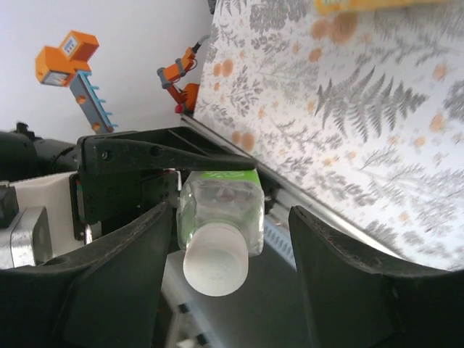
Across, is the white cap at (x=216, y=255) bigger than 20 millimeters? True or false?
True.
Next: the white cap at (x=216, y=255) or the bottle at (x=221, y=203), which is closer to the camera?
The white cap is the nearer one.
